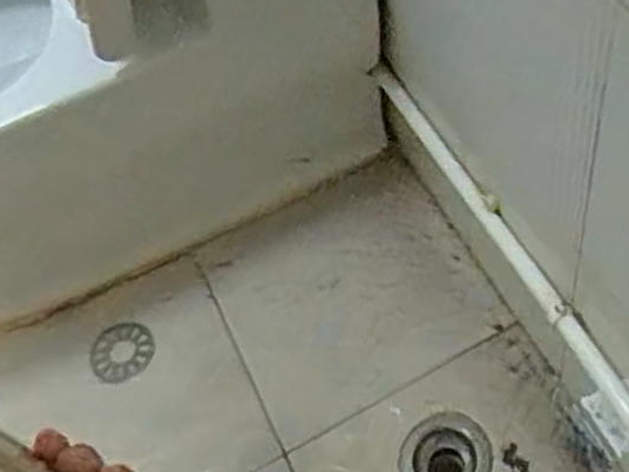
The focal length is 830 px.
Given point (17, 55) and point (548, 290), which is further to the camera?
point (17, 55)

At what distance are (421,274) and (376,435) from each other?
20.4 centimetres

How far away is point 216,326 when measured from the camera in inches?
42.65

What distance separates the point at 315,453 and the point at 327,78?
17.42 inches

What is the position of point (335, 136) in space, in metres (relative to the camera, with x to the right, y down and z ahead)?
(0.027, -0.128, 1.069)

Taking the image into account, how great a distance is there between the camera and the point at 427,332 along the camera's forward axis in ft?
3.354

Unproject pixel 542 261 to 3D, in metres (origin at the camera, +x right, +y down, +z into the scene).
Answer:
(0.221, 0.025, 0.791)

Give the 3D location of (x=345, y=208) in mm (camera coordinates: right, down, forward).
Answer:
(42, -37, 1102)

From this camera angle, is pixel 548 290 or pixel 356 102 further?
pixel 356 102

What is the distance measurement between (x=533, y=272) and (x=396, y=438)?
0.895 ft

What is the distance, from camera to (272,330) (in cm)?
106.4

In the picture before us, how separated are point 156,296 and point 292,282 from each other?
176 mm

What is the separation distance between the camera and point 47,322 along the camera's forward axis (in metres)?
1.103

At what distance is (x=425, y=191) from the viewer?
1.094 metres

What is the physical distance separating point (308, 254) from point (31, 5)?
1.433ft

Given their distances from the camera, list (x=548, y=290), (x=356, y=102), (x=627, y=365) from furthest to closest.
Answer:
(x=356, y=102) > (x=548, y=290) > (x=627, y=365)

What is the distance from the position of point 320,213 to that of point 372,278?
11.4 cm

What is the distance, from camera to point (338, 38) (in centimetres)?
98.2

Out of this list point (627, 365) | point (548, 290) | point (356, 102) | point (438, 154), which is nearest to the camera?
point (627, 365)

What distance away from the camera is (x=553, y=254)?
2.508ft

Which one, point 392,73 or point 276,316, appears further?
point 276,316

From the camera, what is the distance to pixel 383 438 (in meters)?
0.978

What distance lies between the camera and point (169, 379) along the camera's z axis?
1055mm
